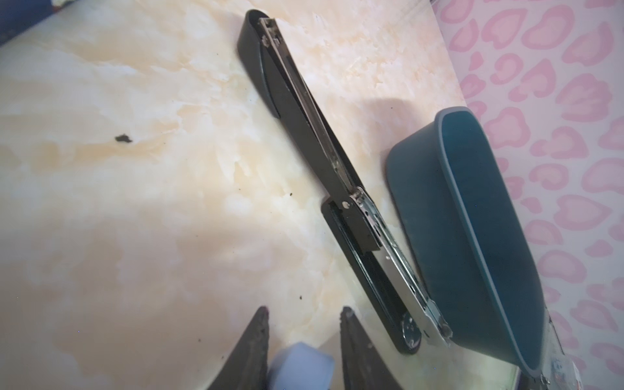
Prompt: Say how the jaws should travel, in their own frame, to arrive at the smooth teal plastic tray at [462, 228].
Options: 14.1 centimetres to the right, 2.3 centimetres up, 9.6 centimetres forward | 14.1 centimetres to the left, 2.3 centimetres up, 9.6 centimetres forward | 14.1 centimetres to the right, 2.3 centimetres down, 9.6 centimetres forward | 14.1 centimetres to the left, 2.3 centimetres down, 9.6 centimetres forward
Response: 14.1 centimetres to the right, 2.3 centimetres down, 9.6 centimetres forward

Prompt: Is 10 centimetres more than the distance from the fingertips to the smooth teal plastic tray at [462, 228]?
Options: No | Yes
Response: No

